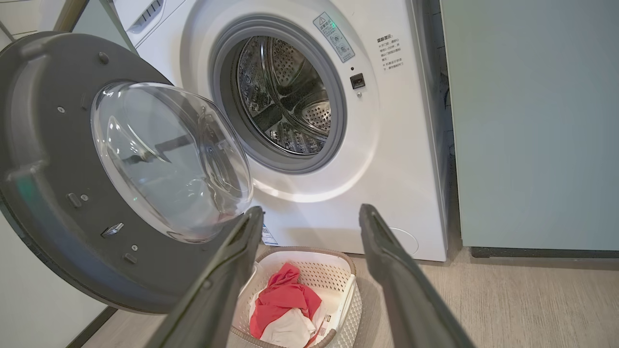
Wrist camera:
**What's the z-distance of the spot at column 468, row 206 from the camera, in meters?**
It's about 0.451 meters away.

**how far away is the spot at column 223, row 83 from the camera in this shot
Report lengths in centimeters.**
It's roughly 55.2 centimeters from the lens.

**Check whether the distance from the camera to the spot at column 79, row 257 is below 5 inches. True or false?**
false

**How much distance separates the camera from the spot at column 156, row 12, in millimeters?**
It's 476 millimeters away.

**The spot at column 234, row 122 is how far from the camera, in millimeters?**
Looks like 602 millimeters.

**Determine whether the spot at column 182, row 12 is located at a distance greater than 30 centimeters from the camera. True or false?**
true

